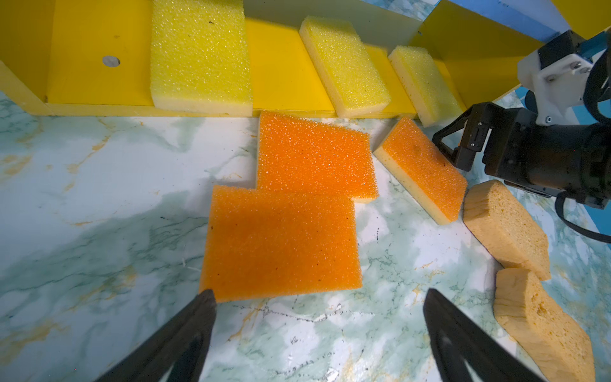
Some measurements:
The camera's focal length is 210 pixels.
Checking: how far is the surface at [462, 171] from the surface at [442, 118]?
About 0.087 metres.

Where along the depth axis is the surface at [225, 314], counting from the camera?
About 0.147 metres.

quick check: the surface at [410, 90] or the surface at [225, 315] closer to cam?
The surface at [225, 315].

